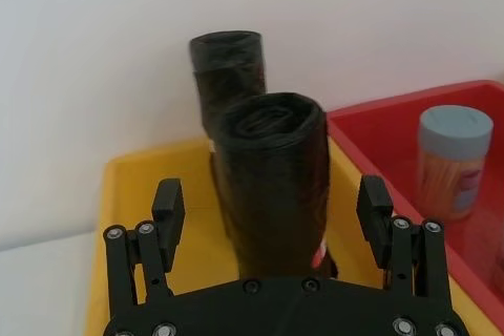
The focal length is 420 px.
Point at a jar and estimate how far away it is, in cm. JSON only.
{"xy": [454, 132], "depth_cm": 30.6}
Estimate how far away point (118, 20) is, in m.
0.282
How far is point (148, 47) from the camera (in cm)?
29.9
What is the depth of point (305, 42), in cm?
33.1
